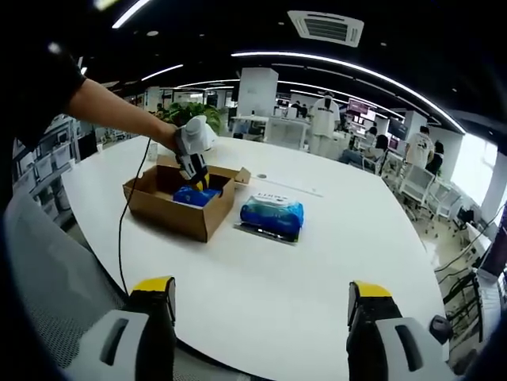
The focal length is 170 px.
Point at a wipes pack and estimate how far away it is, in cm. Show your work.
Location: (272, 216)
Edge pixels: (244, 204), (302, 224)
Apparent span = sqrt((302 - 244)^2 + (224 - 204)^2) = 61 px
Actual span ≈ 14.3 cm
Distance = focal length * actual span / apparent span = 170 * 14.3 / 61 = 39.9 cm
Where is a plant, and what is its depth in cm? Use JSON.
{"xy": [190, 113], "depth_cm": 64.6}
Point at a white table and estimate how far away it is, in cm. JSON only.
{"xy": [317, 262], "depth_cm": 33.3}
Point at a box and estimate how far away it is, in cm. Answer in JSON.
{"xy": [170, 209], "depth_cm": 32.7}
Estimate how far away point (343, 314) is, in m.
0.226
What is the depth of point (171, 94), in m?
4.701
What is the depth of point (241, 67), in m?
4.393
